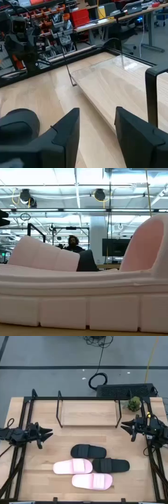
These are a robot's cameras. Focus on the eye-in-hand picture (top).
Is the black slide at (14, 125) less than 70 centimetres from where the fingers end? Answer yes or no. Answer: yes
